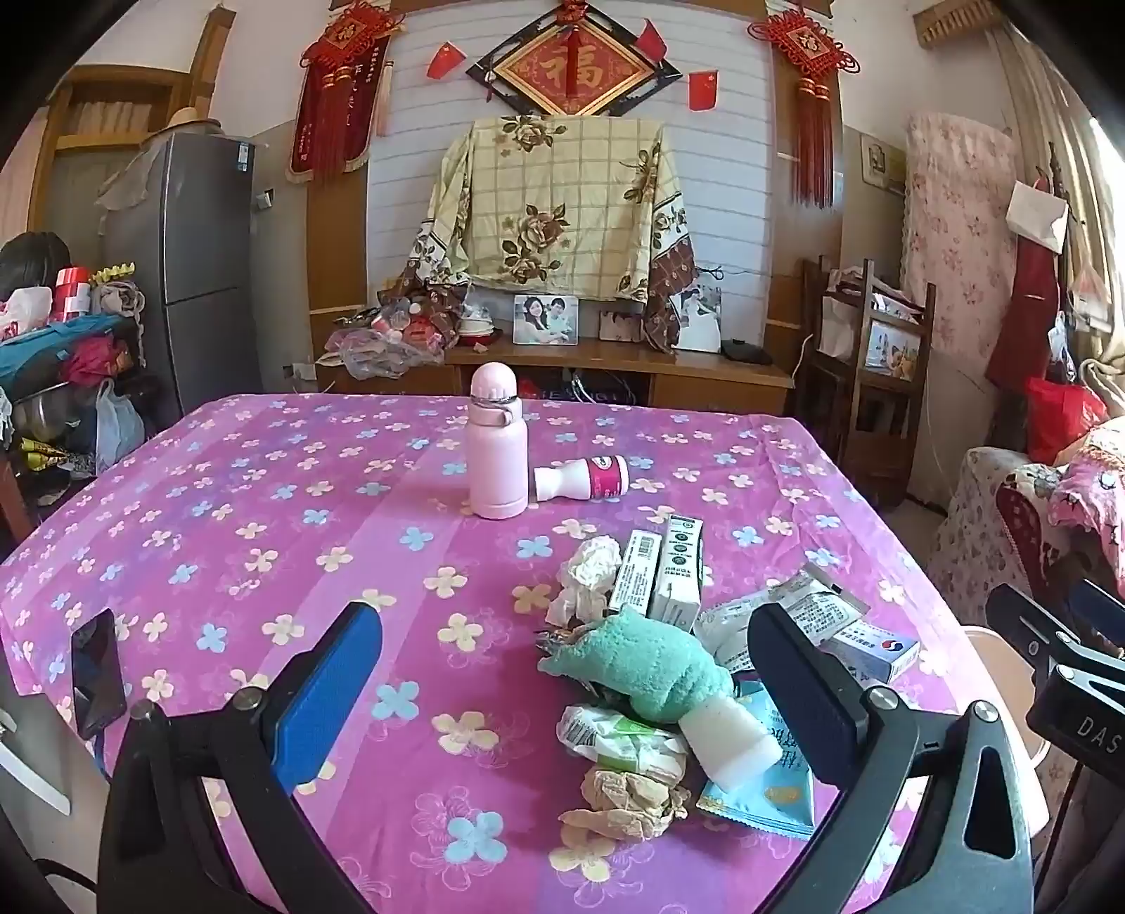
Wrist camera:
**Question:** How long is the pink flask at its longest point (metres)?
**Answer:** 0.170 m.

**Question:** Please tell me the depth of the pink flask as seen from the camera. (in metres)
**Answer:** 0.435 m.

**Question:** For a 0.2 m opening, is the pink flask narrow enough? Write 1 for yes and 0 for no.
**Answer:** 1

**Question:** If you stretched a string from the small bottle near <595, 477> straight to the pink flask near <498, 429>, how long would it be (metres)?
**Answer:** 0.132 m.

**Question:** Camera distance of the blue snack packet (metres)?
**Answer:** 0.179 m.

